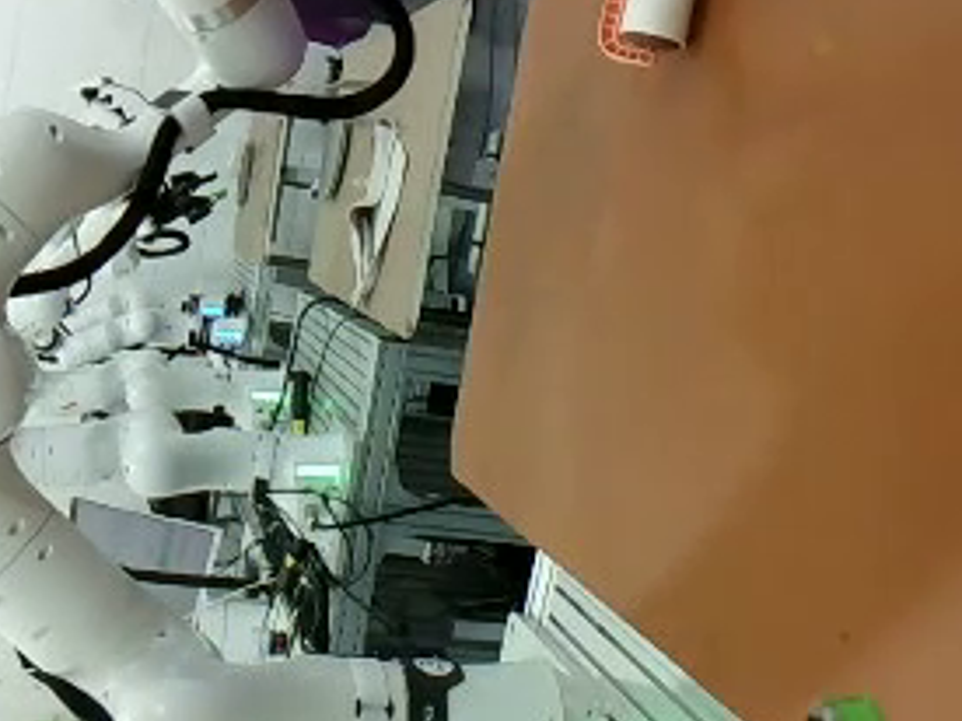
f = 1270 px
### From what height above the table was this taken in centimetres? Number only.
37

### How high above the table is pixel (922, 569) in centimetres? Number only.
0

